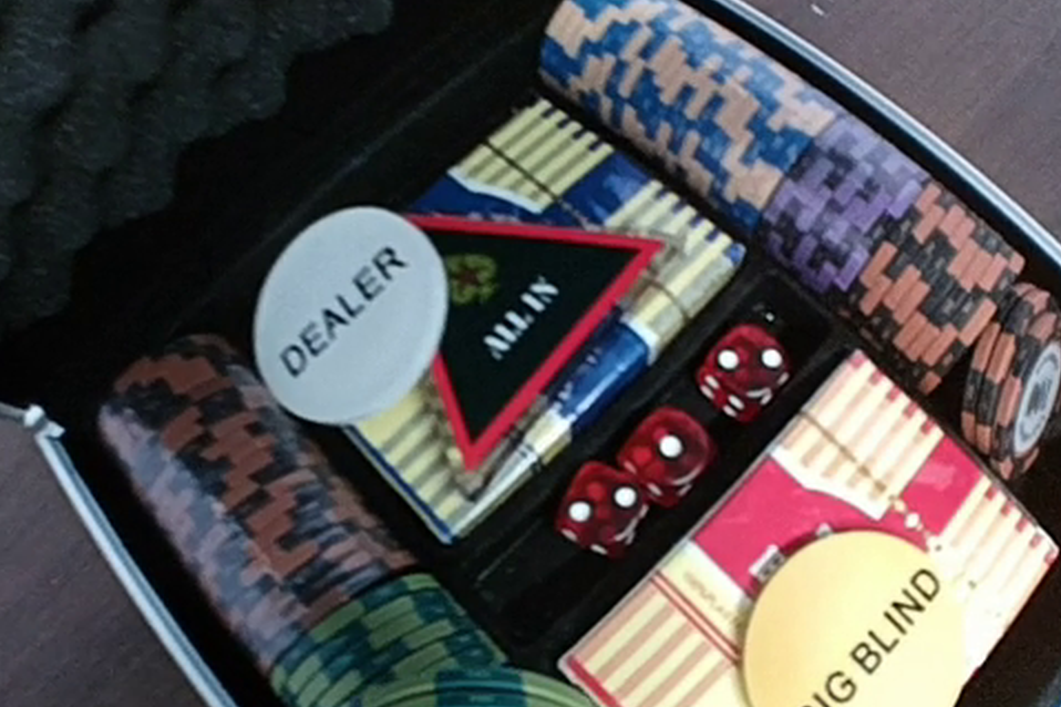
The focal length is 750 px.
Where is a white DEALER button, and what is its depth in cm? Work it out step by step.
Pixel: (351, 311)
Endpoints: (274, 393), (428, 239)
Apparent size = √((428 - 274)² + (393 - 239)²) = 218 px
Actual size ≈ 4.6 cm
Depth = focal length · actual size / apparent size = 750 · 4.6 / 218 = 15.8 cm
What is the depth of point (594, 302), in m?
0.142
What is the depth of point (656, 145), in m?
0.162
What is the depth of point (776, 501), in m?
0.137
